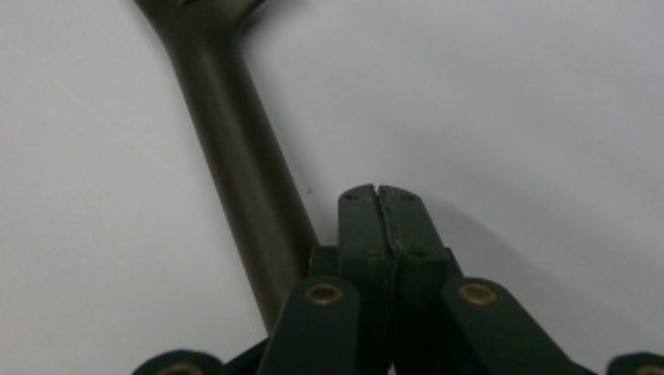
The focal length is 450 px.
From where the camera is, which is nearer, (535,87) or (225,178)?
(225,178)

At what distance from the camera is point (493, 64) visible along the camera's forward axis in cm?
12.5

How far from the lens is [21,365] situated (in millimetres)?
122

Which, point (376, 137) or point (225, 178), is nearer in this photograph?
point (225, 178)

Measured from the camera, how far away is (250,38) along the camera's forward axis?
0.445ft

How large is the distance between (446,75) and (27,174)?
12.6 centimetres

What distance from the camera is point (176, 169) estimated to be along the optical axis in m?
0.129

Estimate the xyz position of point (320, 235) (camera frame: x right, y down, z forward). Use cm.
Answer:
(-0.3, 1.2, 10.8)

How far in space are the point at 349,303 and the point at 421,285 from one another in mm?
14

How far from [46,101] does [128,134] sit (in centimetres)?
3.0

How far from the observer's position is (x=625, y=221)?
112 mm

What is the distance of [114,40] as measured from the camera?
14.1 centimetres

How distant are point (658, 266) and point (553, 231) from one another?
0.026 m

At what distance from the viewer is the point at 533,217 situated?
0.378 feet

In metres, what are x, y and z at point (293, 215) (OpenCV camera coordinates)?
(-0.008, 0.006, 0.092)

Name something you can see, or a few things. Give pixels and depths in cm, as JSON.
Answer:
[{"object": "comb", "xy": [242, 165], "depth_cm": 9.4}]

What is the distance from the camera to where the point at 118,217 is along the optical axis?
12.8cm

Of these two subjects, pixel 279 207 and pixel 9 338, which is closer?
pixel 279 207
